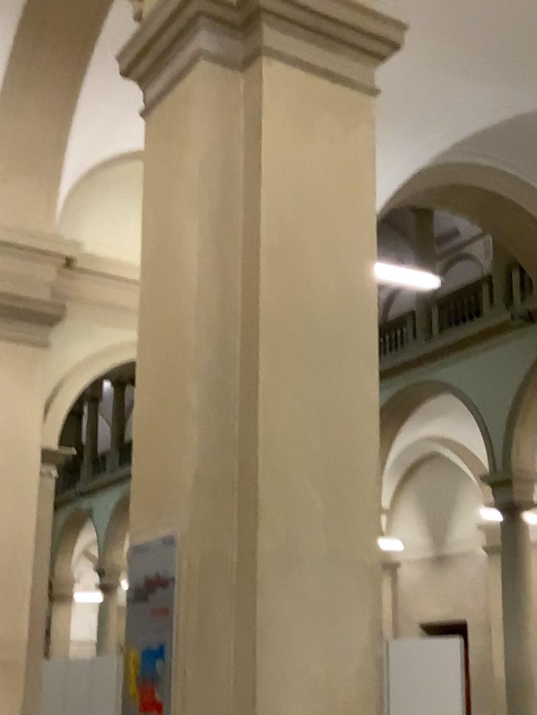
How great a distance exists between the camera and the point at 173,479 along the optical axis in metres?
3.87

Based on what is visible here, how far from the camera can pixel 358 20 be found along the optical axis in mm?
4336

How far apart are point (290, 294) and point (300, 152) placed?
23.2 inches

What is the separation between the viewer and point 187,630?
365 centimetres

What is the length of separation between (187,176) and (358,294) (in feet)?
2.75

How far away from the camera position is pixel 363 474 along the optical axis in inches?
152

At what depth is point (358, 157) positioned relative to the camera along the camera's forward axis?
4222mm

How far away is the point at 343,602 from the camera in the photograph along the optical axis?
3.67 m

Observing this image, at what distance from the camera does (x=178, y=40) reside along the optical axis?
173 inches

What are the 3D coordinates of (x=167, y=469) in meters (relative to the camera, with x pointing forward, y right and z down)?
(3.90, -0.37, 0.42)

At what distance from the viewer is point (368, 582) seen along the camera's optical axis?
3753 mm

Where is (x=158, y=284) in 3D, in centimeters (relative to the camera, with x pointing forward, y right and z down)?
(423, -44, -29)

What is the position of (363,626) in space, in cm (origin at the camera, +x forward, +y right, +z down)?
(368, 34, 96)

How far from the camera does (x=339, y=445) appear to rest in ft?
12.6
